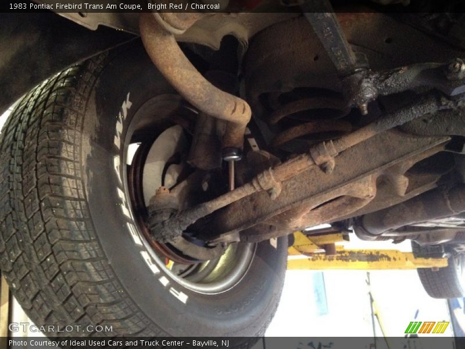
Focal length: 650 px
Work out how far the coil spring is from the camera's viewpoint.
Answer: Roughly 45.3in from the viewpoint.
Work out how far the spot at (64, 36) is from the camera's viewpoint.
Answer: Roughly 38.5in from the viewpoint.
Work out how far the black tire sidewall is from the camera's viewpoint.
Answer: Roughly 39.8in from the viewpoint.
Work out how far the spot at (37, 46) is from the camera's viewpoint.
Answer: Roughly 38.1in from the viewpoint.
